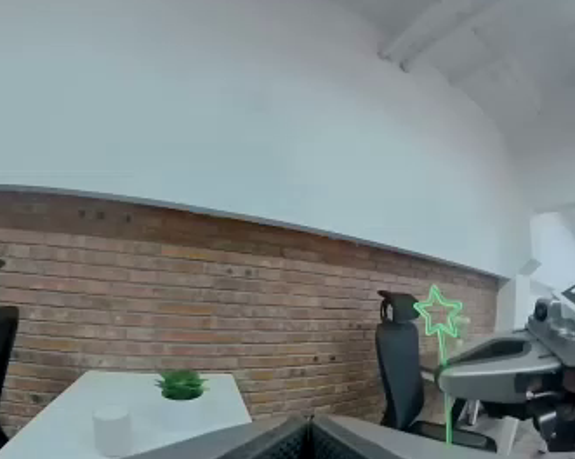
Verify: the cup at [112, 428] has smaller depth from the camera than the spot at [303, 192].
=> Yes
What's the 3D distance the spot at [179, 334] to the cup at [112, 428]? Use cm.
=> 62.5 centimetres
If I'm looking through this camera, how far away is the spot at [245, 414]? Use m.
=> 0.651 metres
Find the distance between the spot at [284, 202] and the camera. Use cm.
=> 116.7 centimetres
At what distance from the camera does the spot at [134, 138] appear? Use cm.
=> 96.4 centimetres
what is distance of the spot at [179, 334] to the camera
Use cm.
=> 99.9 centimetres
